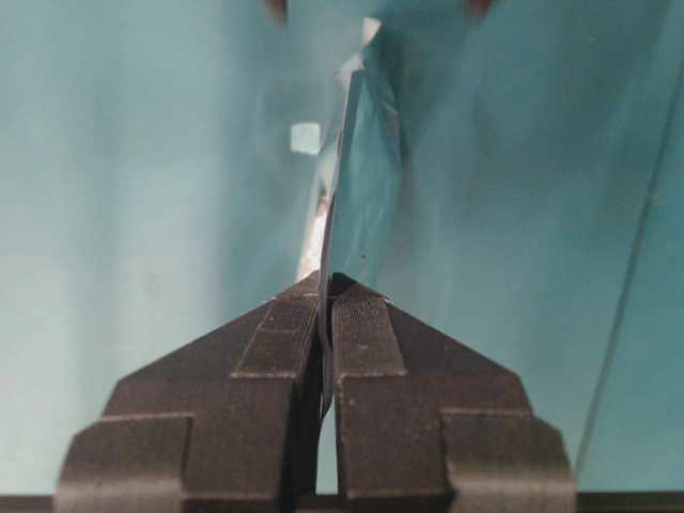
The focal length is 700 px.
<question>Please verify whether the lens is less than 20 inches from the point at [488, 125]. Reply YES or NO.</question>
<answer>YES</answer>
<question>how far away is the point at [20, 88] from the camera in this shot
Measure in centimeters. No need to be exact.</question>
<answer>Around 28 centimeters.</answer>
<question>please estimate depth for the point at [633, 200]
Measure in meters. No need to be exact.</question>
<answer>0.31 meters from the camera.</answer>
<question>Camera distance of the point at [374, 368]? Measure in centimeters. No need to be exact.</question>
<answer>It's 10 centimeters away.</answer>
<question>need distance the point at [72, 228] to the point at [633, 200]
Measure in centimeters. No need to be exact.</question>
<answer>25 centimeters or so.</answer>
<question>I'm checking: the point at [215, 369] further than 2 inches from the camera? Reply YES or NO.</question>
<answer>YES</answer>
